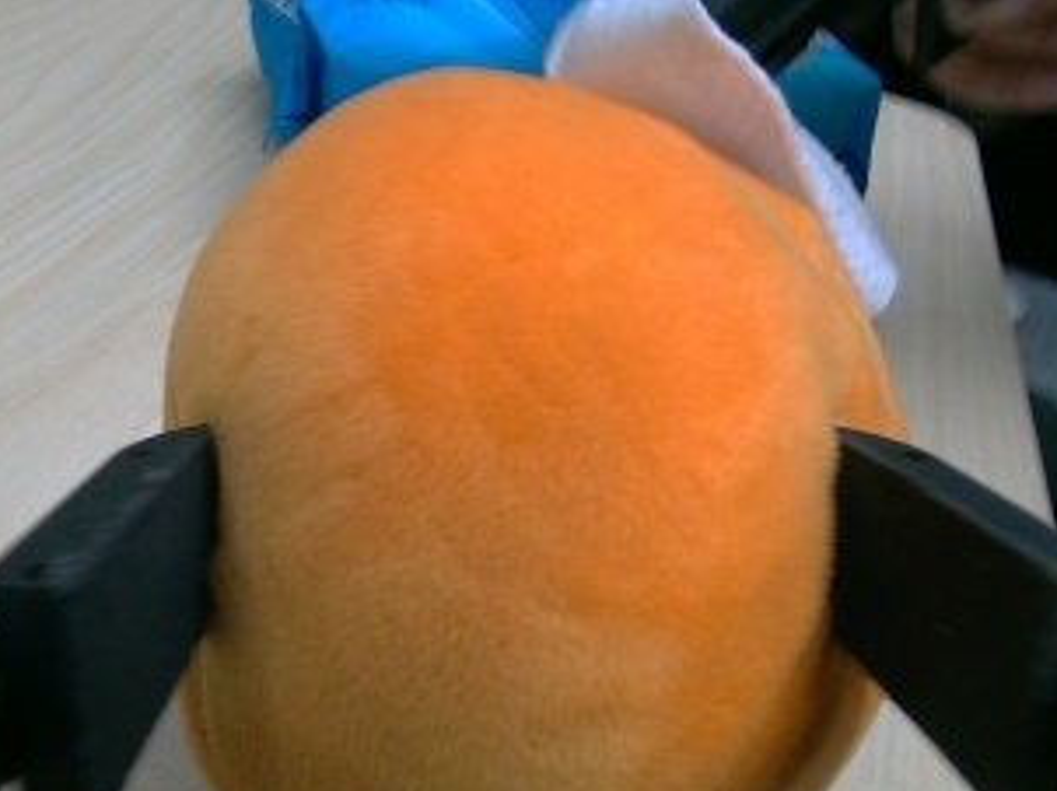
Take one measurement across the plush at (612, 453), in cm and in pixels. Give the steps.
True size ≈ 6.7 cm
Edges: (222, 453), (831, 453)
Size in pixels = 831 - 222 = 609 px
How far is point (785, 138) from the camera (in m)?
0.116
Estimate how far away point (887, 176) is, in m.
0.336
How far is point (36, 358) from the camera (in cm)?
19.5
